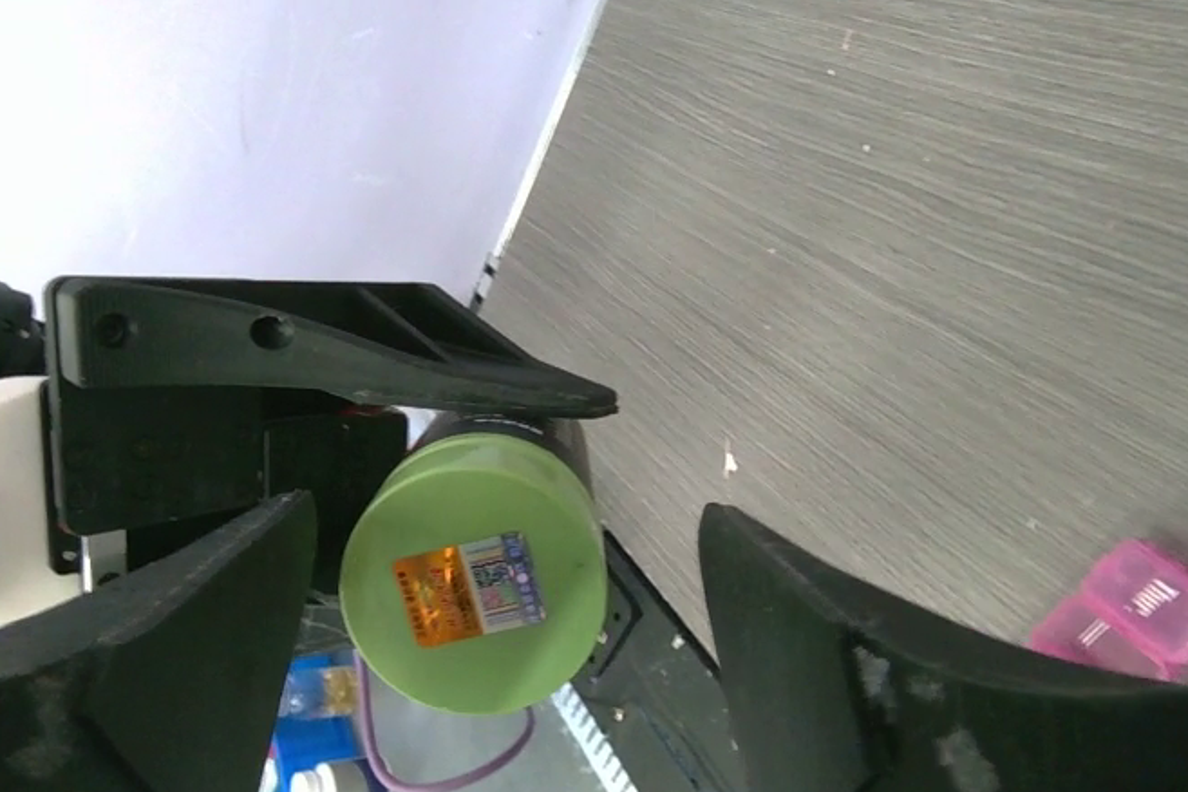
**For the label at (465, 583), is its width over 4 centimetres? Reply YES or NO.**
NO.

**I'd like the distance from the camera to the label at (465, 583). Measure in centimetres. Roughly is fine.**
~14 centimetres.

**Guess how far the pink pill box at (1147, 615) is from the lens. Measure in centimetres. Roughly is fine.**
~28 centimetres.

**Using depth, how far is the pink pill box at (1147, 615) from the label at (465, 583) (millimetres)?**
~279 millimetres.

